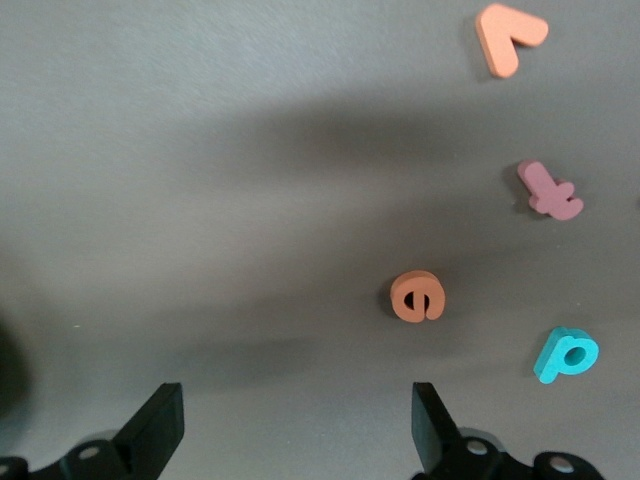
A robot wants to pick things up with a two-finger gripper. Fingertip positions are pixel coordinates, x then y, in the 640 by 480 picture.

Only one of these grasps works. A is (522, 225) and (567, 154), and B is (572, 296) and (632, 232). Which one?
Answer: A

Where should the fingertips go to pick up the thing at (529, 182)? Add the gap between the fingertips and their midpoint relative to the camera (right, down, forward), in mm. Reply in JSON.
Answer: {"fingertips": [[514, 227], [574, 153]], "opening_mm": 39, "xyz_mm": [97, -23, 170]}

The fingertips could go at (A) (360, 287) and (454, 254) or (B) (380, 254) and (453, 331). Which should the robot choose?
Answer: B

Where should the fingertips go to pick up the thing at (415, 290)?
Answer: [[371, 311], [462, 276]]

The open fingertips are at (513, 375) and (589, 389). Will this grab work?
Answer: No

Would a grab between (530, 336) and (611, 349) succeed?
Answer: Yes

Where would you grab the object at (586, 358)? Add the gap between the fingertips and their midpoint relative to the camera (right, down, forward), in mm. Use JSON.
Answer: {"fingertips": [[523, 349], [606, 362]], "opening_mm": 47, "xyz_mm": [128, 59, 203]}

